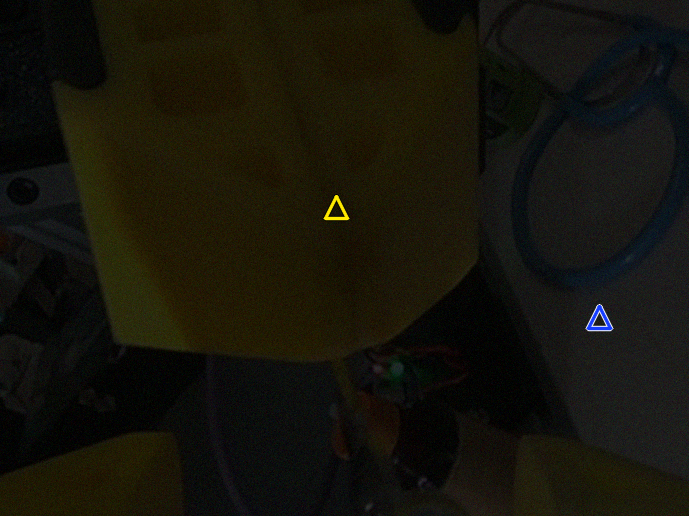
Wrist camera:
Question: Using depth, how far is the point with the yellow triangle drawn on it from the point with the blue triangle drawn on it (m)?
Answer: 0.352 metres or so.

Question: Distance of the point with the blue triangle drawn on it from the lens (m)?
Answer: The point with the blue triangle drawn on it sits about 0.413 metres away.

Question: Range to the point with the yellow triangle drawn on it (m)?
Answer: I'd say 0.084 metres.

